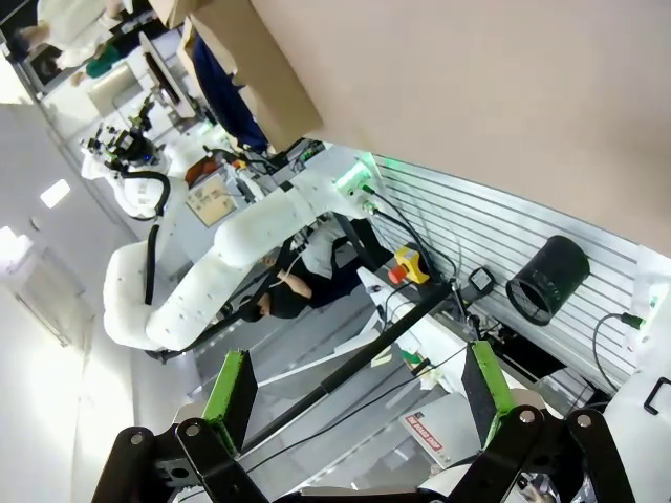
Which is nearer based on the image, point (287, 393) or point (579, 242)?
point (579, 242)

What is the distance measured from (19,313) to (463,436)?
263.3cm

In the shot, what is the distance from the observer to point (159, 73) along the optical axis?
6.042 feet

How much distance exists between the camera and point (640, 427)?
0.702ft

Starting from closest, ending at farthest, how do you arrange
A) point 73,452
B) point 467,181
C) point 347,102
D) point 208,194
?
1. point 347,102
2. point 467,181
3. point 73,452
4. point 208,194

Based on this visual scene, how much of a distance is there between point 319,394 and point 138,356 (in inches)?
124.18

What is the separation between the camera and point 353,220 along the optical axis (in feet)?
8.03

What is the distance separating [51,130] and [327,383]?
18.895 feet

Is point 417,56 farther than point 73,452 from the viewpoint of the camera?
No

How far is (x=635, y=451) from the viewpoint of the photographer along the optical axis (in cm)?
20.4

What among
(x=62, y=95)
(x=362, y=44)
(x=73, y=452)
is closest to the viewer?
(x=362, y=44)

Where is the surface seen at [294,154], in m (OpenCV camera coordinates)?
(-0.292, -0.715, 2.555)

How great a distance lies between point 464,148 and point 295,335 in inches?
158.79

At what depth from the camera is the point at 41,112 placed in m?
4.06

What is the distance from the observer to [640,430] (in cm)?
21.2

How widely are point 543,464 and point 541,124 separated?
0.694 feet

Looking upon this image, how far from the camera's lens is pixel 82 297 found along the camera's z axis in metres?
2.83

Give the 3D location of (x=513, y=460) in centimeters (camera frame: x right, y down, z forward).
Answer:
(4.4, 5.0, 7.9)

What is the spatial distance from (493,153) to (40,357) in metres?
2.64

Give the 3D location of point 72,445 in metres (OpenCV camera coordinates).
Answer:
(-1.487, 1.058, 1.597)

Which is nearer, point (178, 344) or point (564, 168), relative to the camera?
point (564, 168)

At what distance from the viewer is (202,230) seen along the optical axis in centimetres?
332.2

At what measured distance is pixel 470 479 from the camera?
7.6 centimetres
